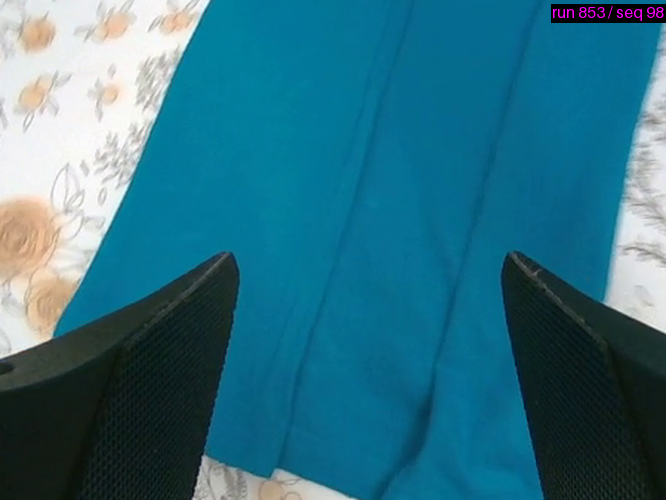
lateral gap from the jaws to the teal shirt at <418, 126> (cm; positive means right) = 2.5
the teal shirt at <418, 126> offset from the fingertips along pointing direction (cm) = 14.7
